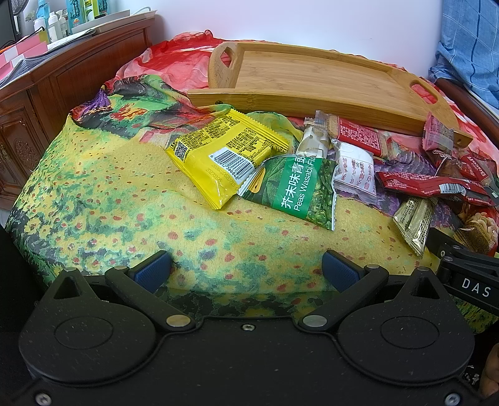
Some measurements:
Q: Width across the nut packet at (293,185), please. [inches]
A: Roughly 1.6 in
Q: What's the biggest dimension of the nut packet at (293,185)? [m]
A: Roughly 0.061 m
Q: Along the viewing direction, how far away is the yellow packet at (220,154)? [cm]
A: Roughly 17.4 cm
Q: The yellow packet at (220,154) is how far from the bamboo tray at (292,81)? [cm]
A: Roughly 17.3 cm
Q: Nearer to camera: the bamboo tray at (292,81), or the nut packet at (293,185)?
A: The nut packet
